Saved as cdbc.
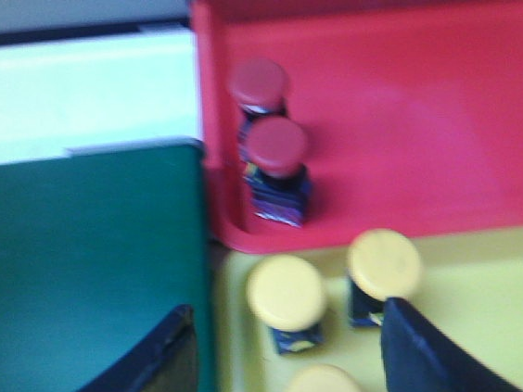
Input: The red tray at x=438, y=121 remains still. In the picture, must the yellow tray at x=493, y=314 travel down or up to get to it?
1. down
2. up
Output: 2.
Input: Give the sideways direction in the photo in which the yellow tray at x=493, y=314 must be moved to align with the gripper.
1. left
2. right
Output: 1.
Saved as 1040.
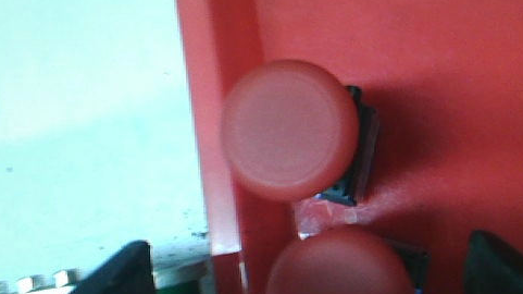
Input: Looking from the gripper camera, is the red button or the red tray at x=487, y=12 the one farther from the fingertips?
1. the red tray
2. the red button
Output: 1.
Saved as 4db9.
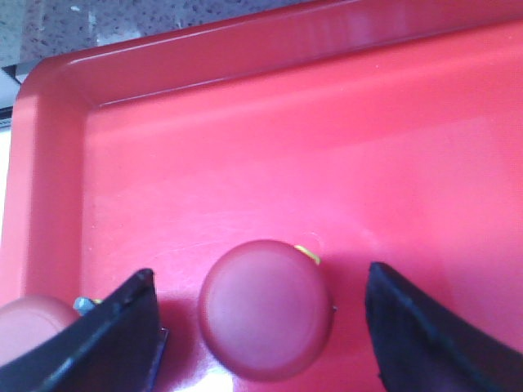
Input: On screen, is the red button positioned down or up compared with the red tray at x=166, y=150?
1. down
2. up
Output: 1.
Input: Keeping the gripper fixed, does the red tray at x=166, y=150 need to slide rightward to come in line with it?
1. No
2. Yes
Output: 2.
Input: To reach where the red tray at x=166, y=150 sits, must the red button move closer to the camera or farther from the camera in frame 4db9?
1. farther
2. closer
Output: 1.
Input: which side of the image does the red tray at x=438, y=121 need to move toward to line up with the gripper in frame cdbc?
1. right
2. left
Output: 2.
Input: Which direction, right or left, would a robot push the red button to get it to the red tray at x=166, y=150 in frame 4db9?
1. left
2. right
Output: 1.
